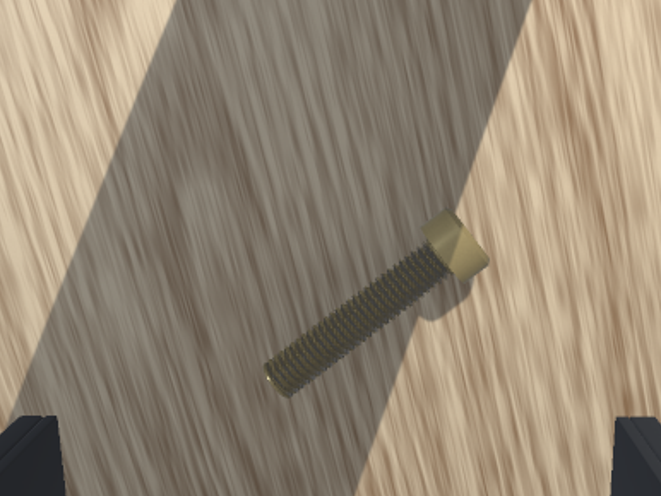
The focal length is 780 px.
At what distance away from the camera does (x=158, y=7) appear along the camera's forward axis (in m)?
0.27

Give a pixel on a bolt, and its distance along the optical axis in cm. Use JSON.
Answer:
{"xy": [379, 303], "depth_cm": 26.5}

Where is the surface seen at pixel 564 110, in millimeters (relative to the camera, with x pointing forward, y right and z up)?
(267, 81, 48)

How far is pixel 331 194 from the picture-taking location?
27.7 centimetres

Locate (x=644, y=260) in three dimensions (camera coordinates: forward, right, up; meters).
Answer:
(0.276, 0.113, -0.005)

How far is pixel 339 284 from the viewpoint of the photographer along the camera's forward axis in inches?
11.13

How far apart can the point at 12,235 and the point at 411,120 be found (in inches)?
5.82

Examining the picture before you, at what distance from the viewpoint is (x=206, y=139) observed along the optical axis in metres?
0.28

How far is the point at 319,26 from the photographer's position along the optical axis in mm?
266

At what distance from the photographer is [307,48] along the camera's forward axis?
268 millimetres

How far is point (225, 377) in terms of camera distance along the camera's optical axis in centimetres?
29.2

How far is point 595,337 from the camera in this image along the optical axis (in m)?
0.28
